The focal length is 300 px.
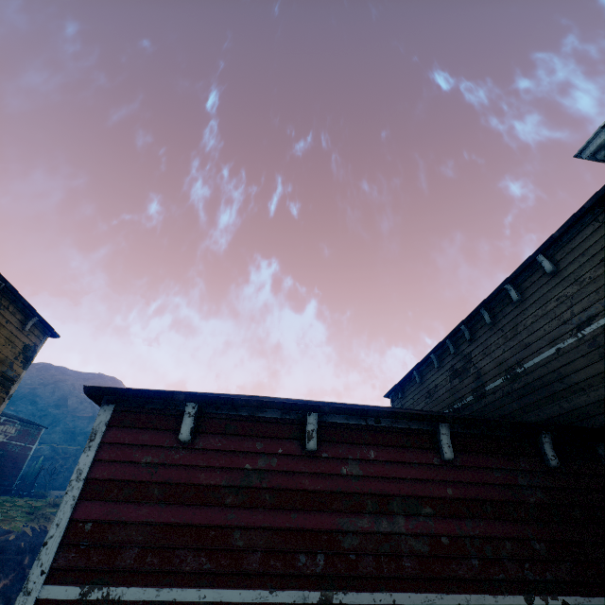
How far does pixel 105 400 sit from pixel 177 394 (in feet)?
3.44

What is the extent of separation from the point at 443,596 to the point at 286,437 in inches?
103

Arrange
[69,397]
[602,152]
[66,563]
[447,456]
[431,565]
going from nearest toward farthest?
[66,563] → [431,565] → [447,456] → [602,152] → [69,397]

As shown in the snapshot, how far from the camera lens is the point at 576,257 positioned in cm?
649

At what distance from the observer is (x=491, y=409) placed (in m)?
8.35

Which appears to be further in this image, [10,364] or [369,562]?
[10,364]

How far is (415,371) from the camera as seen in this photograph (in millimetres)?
12422

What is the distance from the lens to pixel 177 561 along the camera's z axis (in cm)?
350

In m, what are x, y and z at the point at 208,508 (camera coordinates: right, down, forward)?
(-1.19, 2.61, 3.84)

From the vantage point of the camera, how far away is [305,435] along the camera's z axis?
4484 mm

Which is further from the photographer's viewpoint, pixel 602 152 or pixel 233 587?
pixel 602 152

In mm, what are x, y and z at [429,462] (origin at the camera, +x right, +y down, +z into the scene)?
(1916, 2415, 4559)

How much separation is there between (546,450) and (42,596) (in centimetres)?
690

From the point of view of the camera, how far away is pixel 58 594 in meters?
3.20

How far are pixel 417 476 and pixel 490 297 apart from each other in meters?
6.15

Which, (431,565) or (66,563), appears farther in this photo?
(431,565)

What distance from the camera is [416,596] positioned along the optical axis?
362 cm

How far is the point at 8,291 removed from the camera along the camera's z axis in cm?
907

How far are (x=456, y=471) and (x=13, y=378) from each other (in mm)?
12640

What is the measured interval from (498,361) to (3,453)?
151 feet

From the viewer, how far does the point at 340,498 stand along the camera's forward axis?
4117mm

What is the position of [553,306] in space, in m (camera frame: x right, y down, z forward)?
(5.70, 0.10, 6.87)

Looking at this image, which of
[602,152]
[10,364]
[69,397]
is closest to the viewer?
[602,152]
